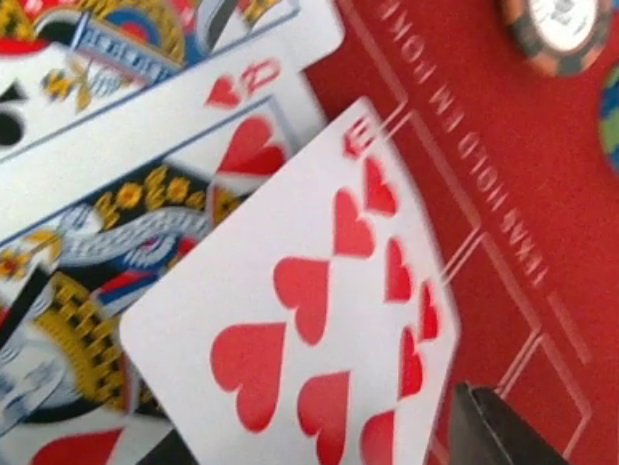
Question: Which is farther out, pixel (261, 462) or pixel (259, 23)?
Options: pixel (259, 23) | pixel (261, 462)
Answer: pixel (259, 23)

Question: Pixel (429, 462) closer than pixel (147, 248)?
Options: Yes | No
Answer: No

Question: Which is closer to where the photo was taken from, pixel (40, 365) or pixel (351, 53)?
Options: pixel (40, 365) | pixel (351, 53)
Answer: pixel (40, 365)

